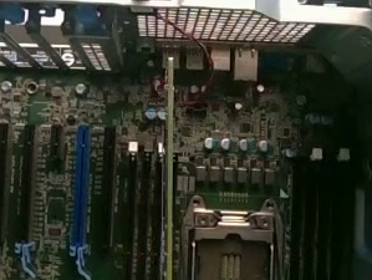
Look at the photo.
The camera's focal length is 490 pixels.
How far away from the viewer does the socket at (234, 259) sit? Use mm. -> 374
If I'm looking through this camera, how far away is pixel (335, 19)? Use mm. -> 253
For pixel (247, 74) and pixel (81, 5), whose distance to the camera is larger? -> pixel (247, 74)
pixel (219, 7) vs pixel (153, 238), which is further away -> pixel (153, 238)
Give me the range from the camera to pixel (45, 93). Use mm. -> 373
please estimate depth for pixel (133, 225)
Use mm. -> 368
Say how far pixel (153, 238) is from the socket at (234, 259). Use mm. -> 63
